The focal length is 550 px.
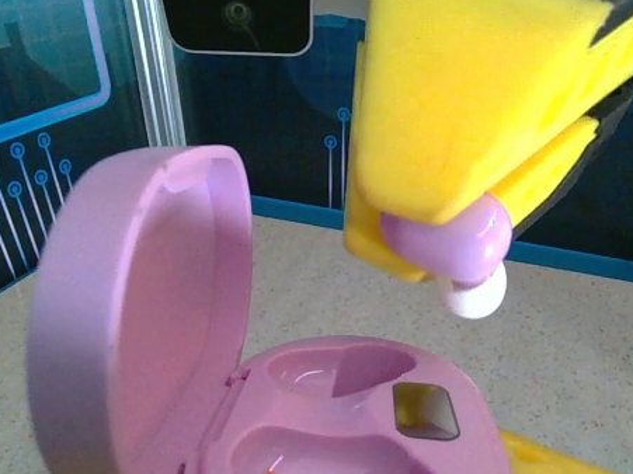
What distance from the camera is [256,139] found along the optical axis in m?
0.780

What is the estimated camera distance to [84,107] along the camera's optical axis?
695mm

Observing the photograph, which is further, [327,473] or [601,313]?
[601,313]

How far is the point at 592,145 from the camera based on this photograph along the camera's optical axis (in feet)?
0.393

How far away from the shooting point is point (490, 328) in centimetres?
51.8

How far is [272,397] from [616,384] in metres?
0.464

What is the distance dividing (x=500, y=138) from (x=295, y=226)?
0.642 m

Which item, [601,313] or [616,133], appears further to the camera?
[616,133]

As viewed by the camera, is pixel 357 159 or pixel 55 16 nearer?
pixel 357 159

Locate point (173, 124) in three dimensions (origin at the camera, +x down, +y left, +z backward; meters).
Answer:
(-0.162, 0.205, -0.802)

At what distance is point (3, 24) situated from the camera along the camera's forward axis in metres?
0.584

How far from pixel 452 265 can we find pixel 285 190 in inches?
28.48

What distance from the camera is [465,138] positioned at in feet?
0.249

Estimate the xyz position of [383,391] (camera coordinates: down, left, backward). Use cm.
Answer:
(2.2, -1.0, -7.7)

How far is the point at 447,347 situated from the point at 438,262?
43.7cm

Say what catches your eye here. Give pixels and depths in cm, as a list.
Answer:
- purple earbud (451, 239): 8.1 cm

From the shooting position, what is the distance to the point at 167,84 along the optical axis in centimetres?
77.6

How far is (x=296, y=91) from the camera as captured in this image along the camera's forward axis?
720 millimetres
